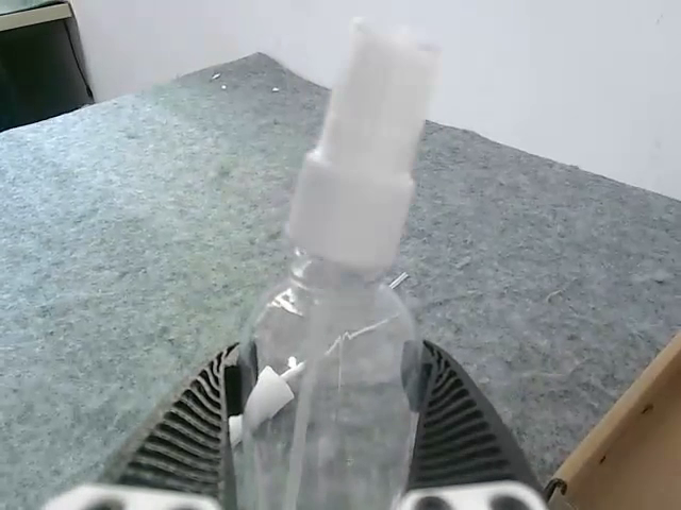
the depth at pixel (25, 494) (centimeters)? 25
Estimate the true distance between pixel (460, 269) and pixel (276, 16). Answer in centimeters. 50
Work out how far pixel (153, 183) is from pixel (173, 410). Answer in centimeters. 41
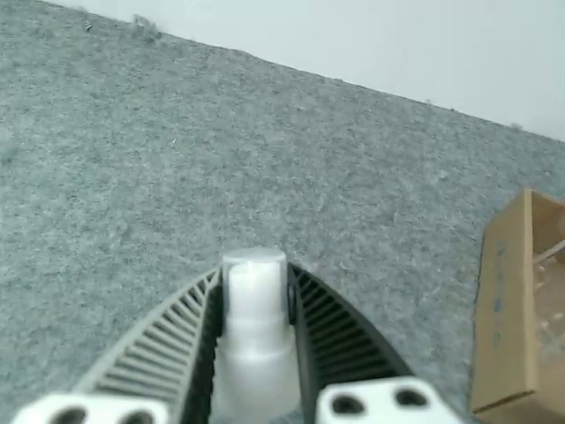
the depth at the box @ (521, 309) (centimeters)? 22
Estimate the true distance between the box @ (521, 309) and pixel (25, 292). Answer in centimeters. 28
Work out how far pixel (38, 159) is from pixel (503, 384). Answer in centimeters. 33
